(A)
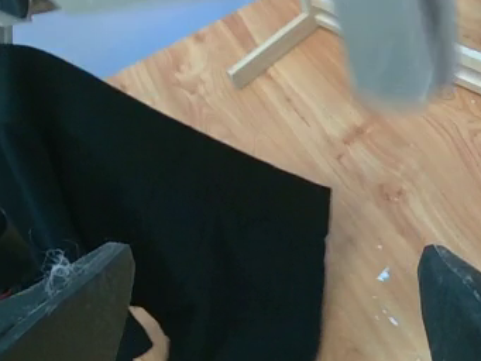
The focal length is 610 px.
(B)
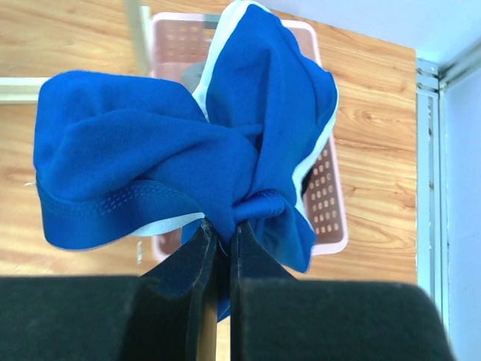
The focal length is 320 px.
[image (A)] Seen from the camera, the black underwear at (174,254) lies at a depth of 39 centimetres.
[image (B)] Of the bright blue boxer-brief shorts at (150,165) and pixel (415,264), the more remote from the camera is pixel (415,264).
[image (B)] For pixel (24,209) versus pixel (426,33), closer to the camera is pixel (24,209).
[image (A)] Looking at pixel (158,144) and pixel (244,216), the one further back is pixel (244,216).
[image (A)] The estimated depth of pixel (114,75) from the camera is 83 centimetres.
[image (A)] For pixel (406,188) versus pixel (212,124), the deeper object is pixel (212,124).
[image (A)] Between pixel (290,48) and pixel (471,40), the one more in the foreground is pixel (471,40).
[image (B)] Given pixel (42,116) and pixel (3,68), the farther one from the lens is pixel (3,68).
